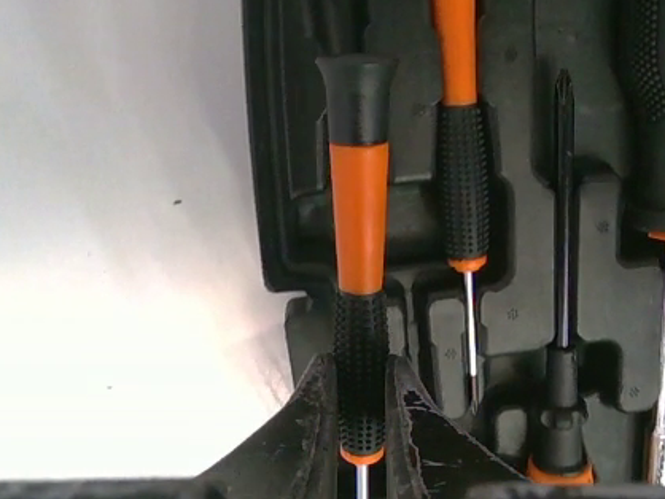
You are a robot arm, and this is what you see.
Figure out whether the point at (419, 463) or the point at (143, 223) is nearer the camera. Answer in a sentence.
The closer one is the point at (419, 463).
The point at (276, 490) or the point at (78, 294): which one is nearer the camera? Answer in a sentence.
The nearer one is the point at (276, 490).
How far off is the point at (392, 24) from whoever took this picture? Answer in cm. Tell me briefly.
Estimated at 16.0 cm.
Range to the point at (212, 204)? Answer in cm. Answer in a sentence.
I'd say 19.3 cm.
